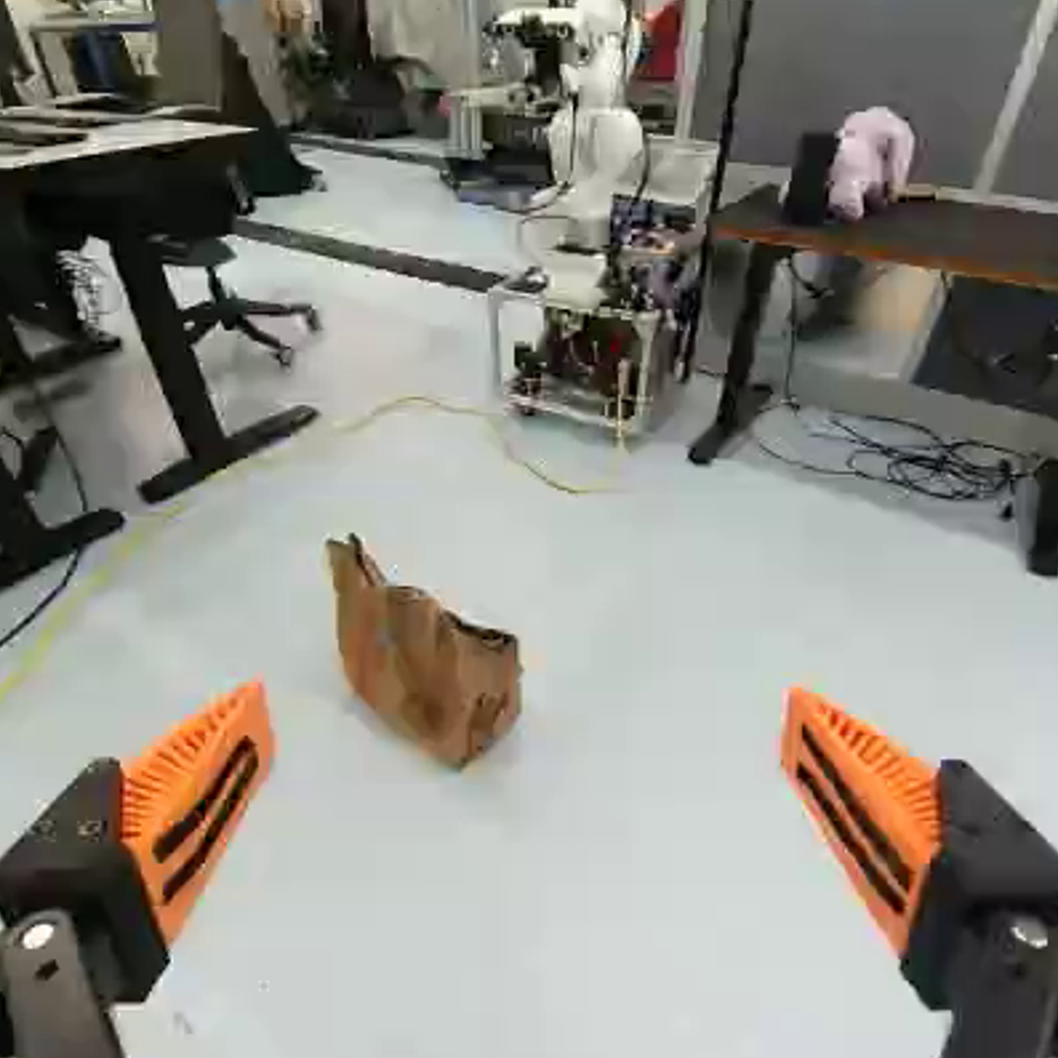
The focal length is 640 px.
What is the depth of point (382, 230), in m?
3.75
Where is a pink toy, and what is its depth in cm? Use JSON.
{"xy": [870, 161], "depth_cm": 149.2}
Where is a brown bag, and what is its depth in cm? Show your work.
Position in the image: (427, 656)
Opposite edges: (334, 608), (514, 723)
Apparent size = √((514 − 334)² + (723 − 608)²) = 214 px
Real size ≈ 36.8 cm
Depth = focal length × real size ÷ apparent size = 640 × 36.8 ÷ 214 = 110.1 cm
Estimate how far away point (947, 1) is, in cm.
151.3
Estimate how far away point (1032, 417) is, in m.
1.84
